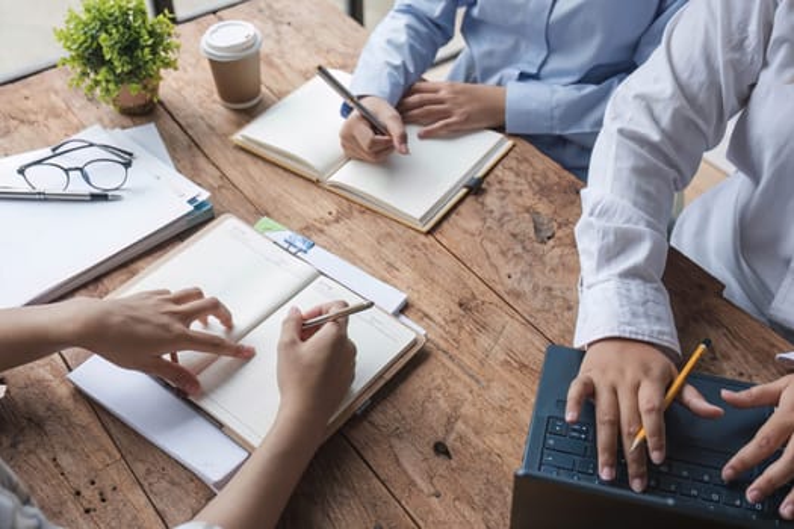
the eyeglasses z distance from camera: 1282 millimetres.
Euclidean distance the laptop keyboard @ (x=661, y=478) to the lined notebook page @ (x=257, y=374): 382 millimetres.
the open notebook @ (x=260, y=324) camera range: 1140 millimetres.
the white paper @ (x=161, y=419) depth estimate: 1073 millimetres.
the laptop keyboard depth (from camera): 981 millimetres.
